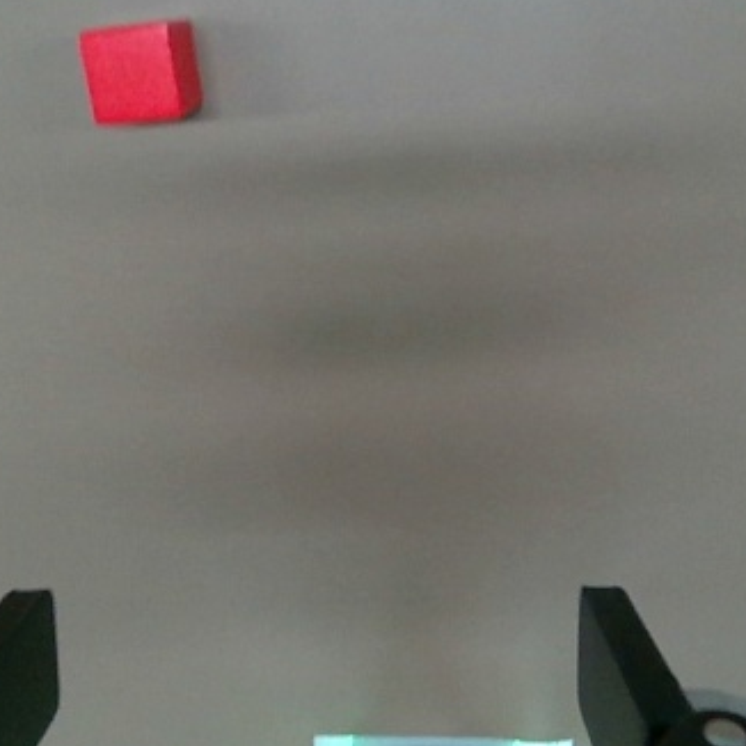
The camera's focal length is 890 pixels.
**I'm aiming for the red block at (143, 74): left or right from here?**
left

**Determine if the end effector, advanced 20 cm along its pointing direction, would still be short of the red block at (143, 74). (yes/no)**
yes

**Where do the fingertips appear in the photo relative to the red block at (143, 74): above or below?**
below

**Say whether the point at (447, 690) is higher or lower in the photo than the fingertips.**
lower

